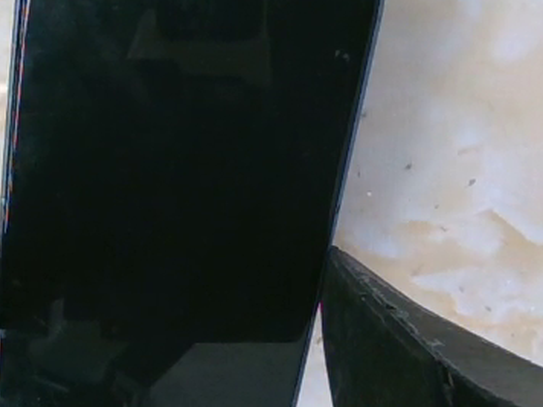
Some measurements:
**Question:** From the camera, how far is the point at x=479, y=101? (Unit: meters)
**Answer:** 0.18m

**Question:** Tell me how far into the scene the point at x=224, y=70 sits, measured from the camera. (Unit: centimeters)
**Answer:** 13cm

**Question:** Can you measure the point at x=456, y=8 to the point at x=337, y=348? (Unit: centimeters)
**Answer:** 10cm

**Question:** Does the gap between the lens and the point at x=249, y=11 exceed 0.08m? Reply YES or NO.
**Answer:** YES

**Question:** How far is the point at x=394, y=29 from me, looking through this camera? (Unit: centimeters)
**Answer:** 18cm

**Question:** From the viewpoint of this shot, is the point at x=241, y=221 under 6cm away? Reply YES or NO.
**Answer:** NO

